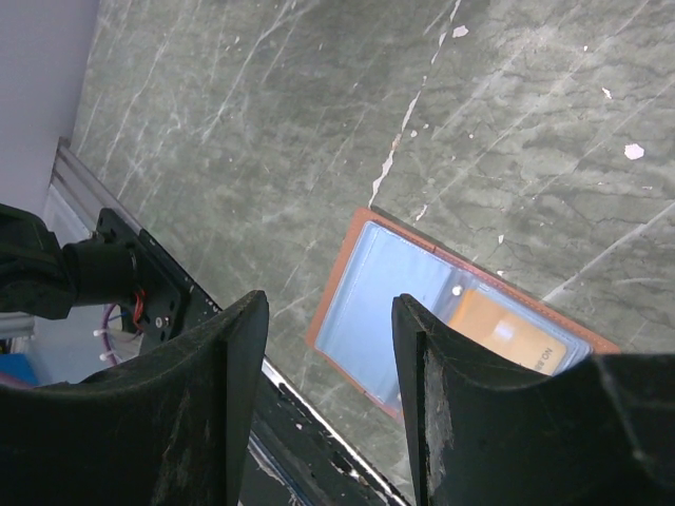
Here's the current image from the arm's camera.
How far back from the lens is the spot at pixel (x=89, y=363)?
526 mm

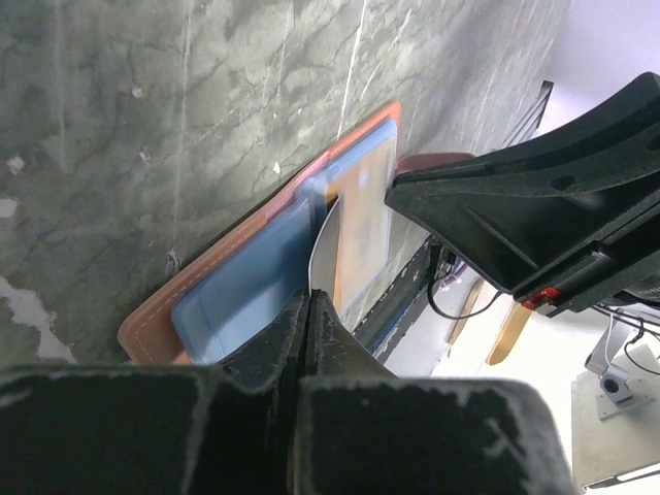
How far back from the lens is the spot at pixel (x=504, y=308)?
881 mm

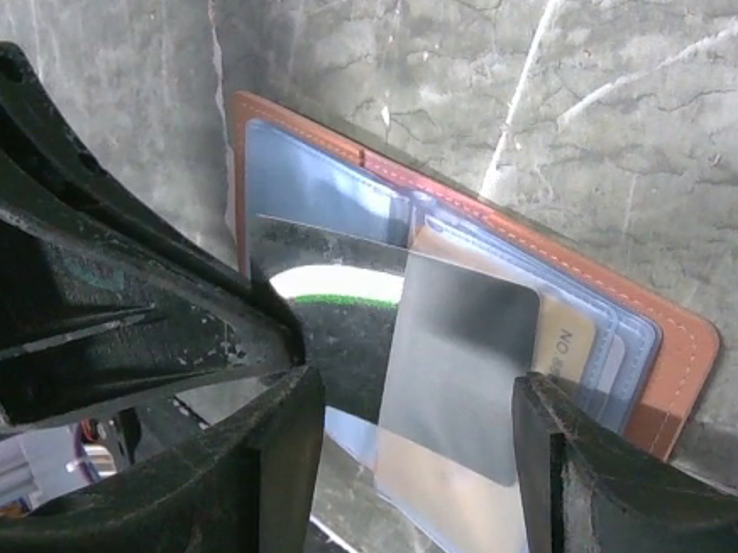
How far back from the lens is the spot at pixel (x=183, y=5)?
239 mm

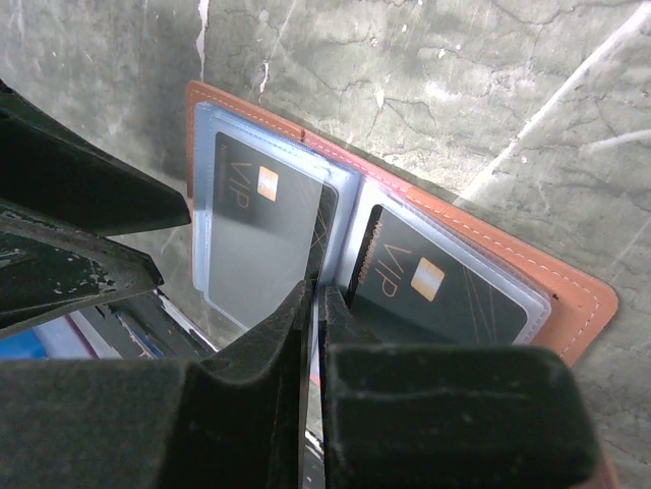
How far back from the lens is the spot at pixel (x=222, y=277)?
185 mm

